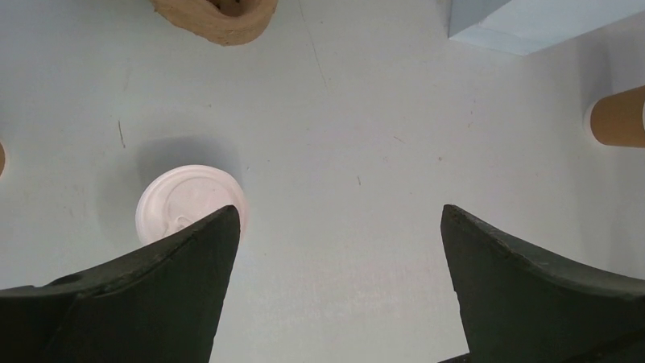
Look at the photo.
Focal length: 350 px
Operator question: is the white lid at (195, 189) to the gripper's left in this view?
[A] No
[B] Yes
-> B
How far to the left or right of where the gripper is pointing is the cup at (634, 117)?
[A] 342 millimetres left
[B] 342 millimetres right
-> B
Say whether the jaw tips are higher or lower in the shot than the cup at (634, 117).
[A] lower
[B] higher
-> A
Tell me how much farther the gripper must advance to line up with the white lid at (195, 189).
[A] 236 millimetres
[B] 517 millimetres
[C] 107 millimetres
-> C
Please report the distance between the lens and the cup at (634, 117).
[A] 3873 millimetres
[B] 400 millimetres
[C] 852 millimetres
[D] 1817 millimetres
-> B
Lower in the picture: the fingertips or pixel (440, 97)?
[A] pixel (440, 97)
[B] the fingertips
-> B
